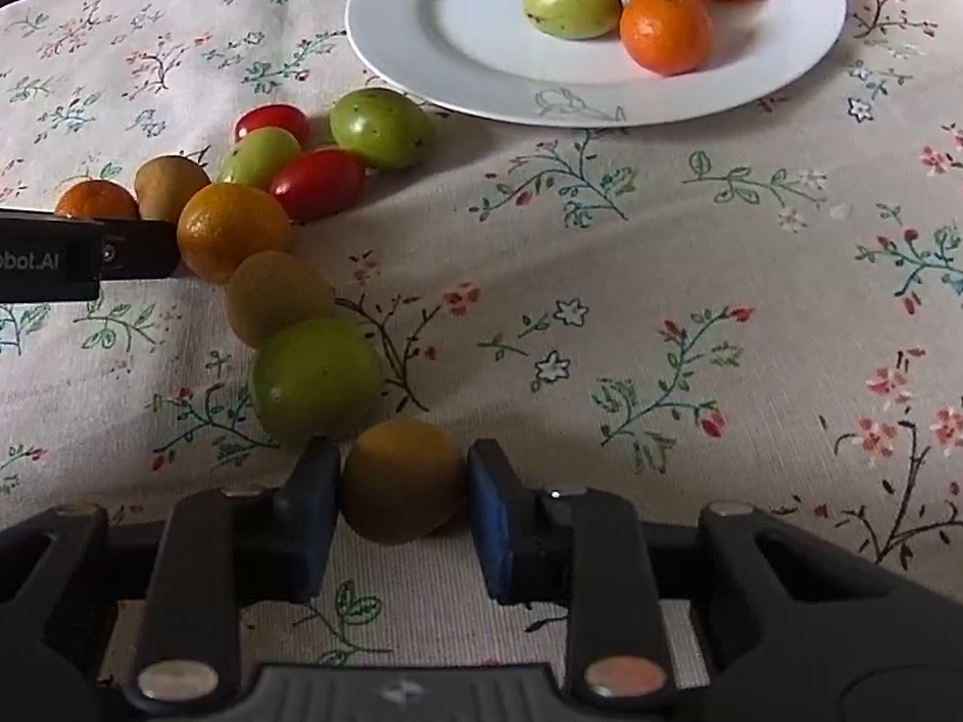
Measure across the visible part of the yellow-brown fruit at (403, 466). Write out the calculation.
Actual size ≈ 2.4 cm
Edges: (403, 417), (403, 543)
Size in the image = 543 - 417 = 126 px
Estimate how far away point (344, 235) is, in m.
0.235
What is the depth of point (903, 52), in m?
0.226
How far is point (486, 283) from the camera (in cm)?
20.8
